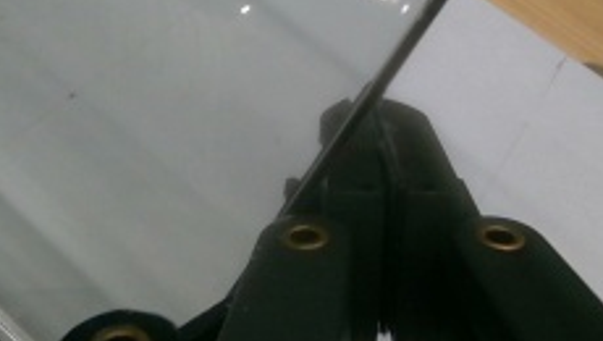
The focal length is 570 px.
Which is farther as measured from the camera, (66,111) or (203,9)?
(203,9)

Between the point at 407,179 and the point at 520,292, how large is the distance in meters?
0.027

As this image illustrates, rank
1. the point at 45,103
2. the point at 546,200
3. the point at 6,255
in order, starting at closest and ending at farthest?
the point at 6,255, the point at 45,103, the point at 546,200

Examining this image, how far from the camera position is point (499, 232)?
0.073m

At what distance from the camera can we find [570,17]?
27.7cm

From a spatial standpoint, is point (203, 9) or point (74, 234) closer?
point (74, 234)

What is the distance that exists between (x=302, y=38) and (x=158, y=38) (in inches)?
2.03

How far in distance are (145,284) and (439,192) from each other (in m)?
0.099

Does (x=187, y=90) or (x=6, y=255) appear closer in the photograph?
(x=6, y=255)

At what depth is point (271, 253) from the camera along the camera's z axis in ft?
0.233

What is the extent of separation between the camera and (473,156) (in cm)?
19.9

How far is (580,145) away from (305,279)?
181mm

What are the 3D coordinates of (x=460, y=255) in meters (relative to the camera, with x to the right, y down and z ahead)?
(0.019, 0.010, 0.070)

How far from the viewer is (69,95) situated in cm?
17.8

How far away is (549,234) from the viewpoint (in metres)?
0.189

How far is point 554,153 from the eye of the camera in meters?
0.207

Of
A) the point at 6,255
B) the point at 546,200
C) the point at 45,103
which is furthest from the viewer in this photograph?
the point at 546,200

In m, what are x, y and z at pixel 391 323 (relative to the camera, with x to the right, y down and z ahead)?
(0.013, 0.022, 0.084)

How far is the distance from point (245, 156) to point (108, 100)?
1.81 inches

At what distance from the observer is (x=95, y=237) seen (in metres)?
0.158

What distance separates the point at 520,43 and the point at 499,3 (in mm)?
46

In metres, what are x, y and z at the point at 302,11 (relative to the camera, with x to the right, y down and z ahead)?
(0.001, -0.061, 0.216)

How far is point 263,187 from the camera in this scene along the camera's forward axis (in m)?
0.176
